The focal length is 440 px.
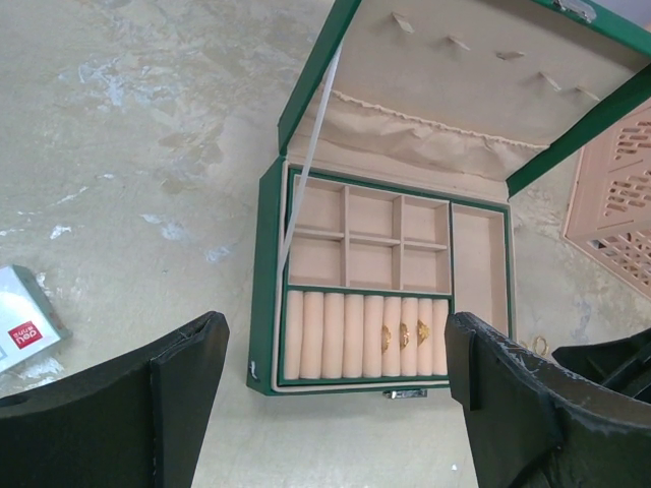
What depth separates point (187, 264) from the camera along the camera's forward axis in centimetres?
34.5

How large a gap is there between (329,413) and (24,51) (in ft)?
1.17

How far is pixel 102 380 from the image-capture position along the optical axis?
8.9 centimetres

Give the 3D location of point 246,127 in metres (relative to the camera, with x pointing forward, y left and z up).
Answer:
(0.383, 0.066, 0.100)

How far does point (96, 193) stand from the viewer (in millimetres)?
331

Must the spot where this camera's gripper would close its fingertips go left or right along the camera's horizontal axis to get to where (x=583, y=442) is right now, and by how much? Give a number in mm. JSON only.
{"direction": "right", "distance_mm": 32}

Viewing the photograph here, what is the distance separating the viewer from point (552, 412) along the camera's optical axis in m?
0.07

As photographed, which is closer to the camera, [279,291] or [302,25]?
[279,291]

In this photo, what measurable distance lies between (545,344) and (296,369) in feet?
1.04

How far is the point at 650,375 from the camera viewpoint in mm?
309

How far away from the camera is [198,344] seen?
122 millimetres

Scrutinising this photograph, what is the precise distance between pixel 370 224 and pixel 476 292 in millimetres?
124

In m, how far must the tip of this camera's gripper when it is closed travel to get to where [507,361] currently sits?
0.06

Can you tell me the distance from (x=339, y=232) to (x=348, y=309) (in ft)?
0.20

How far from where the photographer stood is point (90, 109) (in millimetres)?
339

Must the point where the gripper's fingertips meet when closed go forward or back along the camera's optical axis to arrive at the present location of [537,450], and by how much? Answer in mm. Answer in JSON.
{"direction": "back", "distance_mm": 72}

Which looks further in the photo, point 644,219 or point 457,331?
point 644,219

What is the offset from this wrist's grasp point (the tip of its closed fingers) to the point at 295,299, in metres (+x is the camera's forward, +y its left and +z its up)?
(0.166, 0.026, -0.013)

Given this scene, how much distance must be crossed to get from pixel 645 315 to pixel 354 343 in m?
0.47

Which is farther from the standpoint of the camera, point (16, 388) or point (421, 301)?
point (421, 301)

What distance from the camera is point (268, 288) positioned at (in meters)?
0.32

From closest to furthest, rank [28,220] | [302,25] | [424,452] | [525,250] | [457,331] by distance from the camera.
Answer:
[457,331] < [28,220] < [424,452] < [302,25] < [525,250]

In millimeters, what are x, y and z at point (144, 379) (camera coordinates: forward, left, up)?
(94, 37, -28)

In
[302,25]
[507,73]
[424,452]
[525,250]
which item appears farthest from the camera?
[525,250]

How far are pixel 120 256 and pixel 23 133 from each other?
0.346 feet

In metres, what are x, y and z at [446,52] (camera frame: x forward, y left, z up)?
(0.269, -0.076, 0.120)

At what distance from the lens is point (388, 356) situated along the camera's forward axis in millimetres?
334
